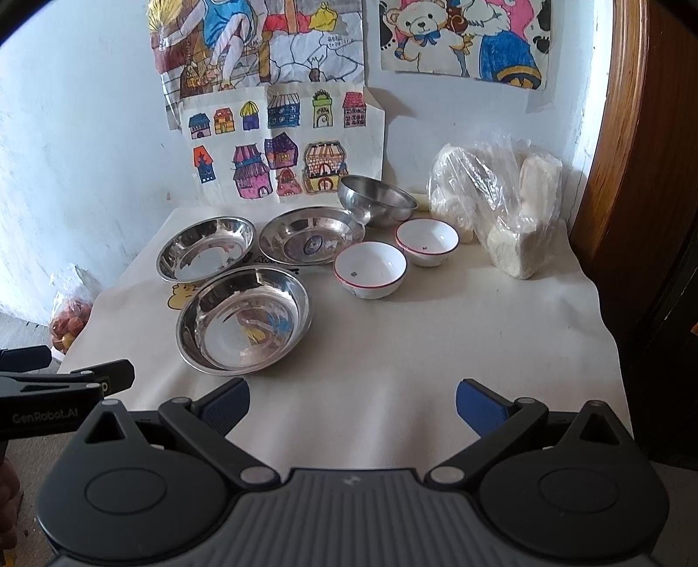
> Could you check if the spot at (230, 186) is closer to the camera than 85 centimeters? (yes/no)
yes
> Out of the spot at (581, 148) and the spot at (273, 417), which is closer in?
the spot at (273, 417)
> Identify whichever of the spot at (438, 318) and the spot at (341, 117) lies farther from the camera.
the spot at (341, 117)
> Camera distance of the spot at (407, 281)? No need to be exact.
around 42 centimeters
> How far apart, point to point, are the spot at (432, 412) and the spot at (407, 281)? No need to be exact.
around 18 centimeters
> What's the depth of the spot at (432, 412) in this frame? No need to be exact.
around 28 centimeters
